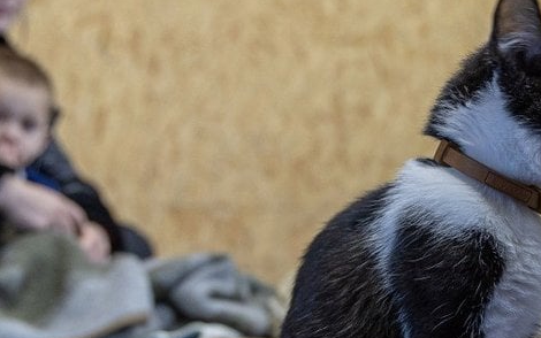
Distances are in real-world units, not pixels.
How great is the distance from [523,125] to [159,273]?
1.33 metres

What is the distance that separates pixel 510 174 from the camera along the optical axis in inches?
33.4

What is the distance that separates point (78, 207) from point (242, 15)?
88 cm

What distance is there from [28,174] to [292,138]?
0.85 meters

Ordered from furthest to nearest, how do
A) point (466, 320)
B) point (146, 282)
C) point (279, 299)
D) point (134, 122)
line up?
point (134, 122) > point (279, 299) > point (146, 282) > point (466, 320)

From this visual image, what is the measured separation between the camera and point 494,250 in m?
0.82

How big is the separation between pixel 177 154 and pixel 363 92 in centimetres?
51

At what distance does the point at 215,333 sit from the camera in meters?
1.93

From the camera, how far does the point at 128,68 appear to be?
2781 millimetres

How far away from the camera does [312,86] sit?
9.47 feet

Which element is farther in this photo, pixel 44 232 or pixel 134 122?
pixel 134 122

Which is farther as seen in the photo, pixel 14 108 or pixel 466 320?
pixel 14 108

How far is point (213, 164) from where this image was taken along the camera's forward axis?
282 cm

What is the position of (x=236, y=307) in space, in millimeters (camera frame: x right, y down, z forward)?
(-63, 258, 2071)

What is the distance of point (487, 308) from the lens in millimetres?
812

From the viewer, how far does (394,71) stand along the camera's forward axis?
2921mm

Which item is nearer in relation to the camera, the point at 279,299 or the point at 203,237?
the point at 279,299

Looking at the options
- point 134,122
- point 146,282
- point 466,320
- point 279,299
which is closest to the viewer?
point 466,320

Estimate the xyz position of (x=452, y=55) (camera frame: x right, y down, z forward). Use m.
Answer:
(0.48, -0.30, 2.93)

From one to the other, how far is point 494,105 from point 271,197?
200 centimetres

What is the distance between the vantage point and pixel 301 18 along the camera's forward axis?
2.89 meters

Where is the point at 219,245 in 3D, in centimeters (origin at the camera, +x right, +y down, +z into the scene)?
(-13, 19, 282)

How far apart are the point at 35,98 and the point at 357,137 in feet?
3.44
